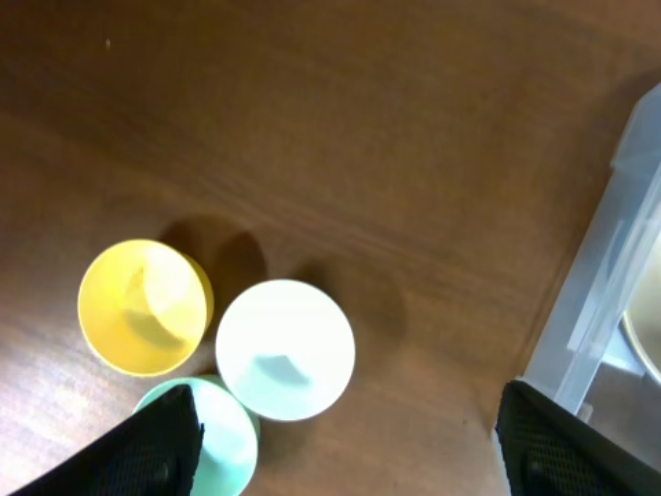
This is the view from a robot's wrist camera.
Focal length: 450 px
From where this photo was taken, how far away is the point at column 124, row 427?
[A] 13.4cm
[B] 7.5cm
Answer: [B] 7.5cm
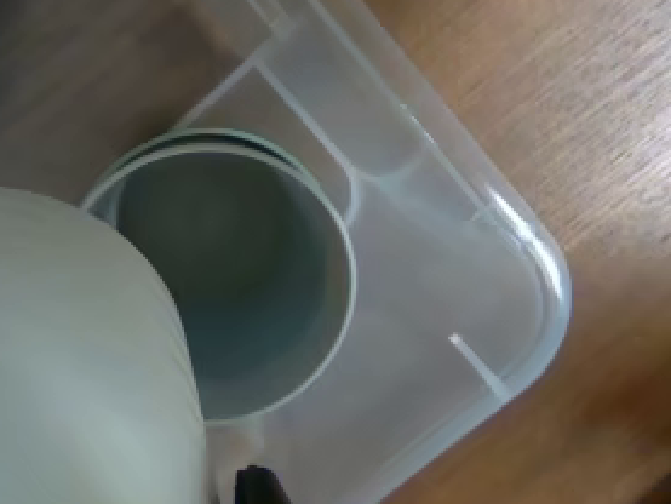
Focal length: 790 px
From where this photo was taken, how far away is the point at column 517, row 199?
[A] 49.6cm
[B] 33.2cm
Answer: [B] 33.2cm
